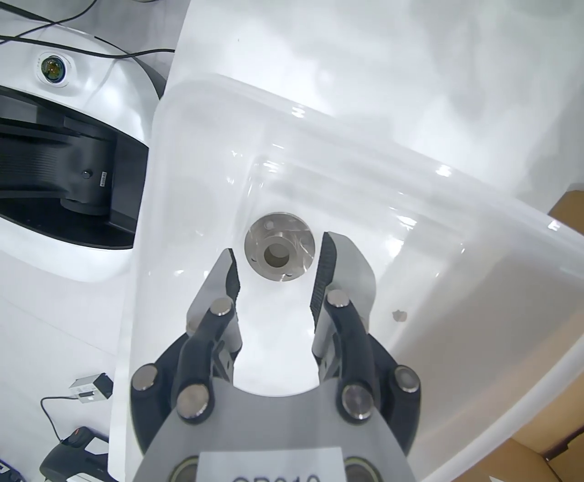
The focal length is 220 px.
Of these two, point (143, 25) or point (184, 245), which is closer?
point (184, 245)

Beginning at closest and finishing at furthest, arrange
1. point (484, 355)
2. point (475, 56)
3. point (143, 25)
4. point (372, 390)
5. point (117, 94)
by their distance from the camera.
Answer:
point (372, 390) < point (475, 56) < point (484, 355) < point (117, 94) < point (143, 25)

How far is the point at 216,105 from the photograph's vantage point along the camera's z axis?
15.2cm

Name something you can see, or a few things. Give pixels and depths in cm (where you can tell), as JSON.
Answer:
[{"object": "clear bin", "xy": [365, 150]}, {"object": "metal flanged hub", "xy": [278, 251], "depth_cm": 17.0}]

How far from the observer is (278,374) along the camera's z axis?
0.756ft

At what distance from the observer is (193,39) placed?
0.14 metres

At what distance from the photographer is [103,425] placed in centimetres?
137.3

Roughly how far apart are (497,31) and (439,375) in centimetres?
25.3

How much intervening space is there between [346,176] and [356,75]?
67 mm

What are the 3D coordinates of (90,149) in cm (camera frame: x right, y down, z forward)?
(-44.4, -20.7, 46.0)

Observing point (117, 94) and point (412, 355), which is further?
point (117, 94)

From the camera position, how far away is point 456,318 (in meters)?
0.18

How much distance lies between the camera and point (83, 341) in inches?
43.71

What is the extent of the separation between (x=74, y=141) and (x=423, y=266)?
69.3 centimetres

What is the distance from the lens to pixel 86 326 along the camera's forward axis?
107.3cm

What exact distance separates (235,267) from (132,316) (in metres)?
0.19

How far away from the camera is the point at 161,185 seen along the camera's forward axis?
6.96 inches

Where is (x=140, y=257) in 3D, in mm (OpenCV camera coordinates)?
(-139, 15, 202)
